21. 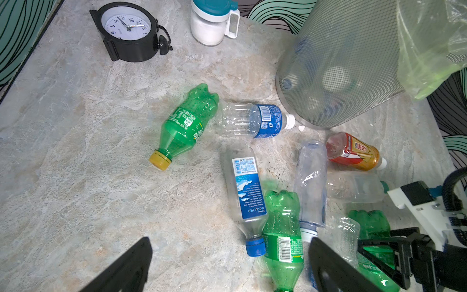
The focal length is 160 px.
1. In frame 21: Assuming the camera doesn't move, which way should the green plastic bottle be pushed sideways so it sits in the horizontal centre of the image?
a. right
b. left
b
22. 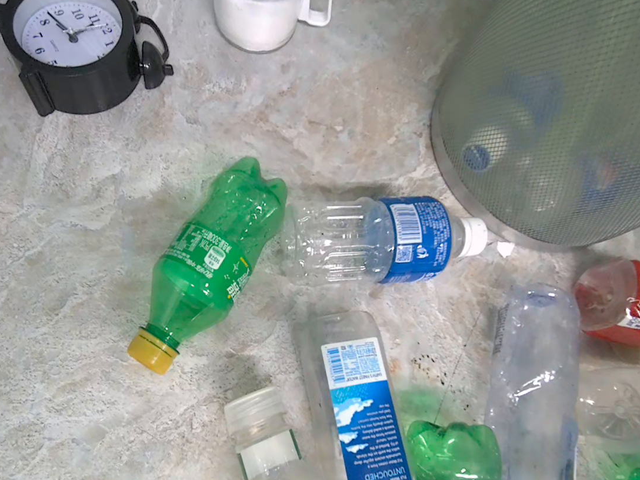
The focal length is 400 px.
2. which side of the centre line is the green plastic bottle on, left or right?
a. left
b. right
a
